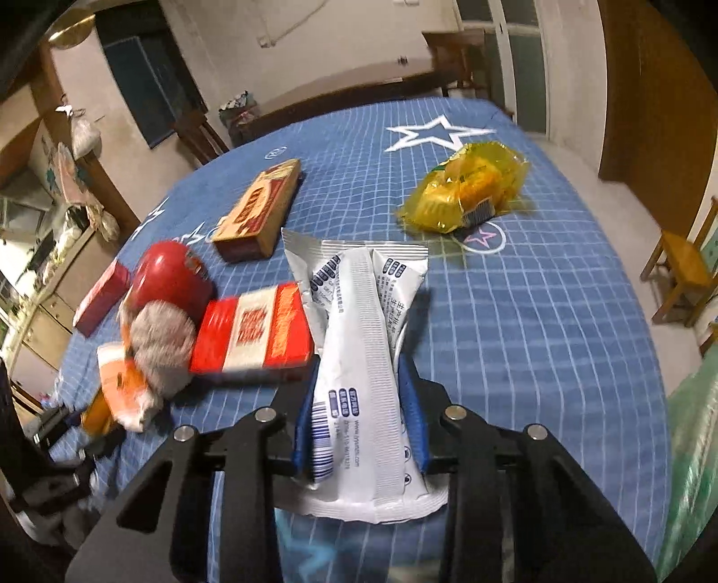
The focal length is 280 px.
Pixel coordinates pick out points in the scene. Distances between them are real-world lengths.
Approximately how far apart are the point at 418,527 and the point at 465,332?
9.5 cm

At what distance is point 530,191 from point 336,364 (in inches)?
8.00

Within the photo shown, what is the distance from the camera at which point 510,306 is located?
0.429 feet

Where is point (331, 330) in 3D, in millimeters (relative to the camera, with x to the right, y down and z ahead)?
(-11, 13, 100)

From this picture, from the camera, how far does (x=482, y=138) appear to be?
0.259 metres

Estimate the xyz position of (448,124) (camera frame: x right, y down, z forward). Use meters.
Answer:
(0.114, -0.229, 0.302)

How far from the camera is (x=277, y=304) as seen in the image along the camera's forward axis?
0.491 feet

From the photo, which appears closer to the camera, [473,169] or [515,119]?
[473,169]

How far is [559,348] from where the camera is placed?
108mm

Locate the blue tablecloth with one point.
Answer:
(516, 337)

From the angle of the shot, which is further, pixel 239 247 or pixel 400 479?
pixel 239 247

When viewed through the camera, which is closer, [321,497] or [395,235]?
[321,497]

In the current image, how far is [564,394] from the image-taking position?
0.094 meters

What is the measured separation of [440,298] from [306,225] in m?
0.136

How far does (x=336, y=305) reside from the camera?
0.106m

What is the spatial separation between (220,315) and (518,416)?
17.4 cm

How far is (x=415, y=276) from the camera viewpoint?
0.405 feet

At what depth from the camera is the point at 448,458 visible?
61mm

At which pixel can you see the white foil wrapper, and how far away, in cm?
(359,359), 9.4 cm
